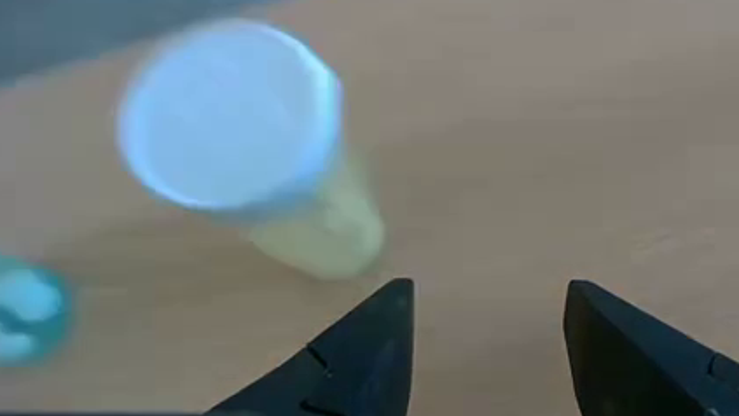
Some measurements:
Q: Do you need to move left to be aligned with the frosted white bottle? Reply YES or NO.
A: YES
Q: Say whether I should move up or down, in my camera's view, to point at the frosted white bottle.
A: Up
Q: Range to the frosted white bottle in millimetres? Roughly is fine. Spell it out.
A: Seventy-three millimetres
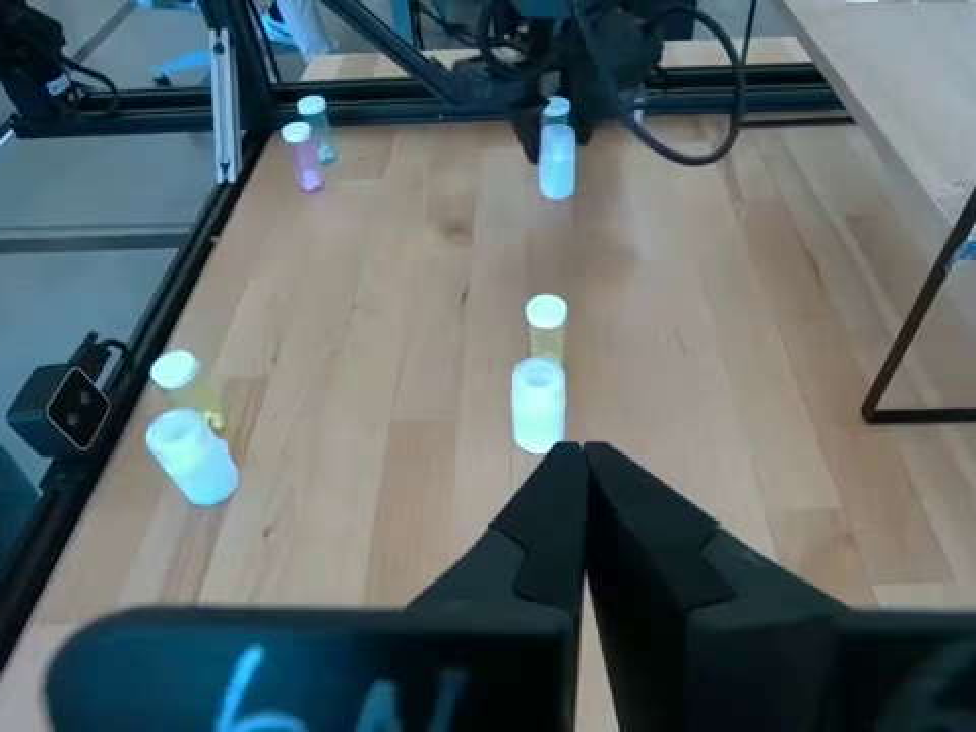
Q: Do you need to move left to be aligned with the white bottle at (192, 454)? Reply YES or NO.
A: YES
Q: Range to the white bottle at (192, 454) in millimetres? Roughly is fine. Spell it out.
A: Three hundred seventy-six millimetres
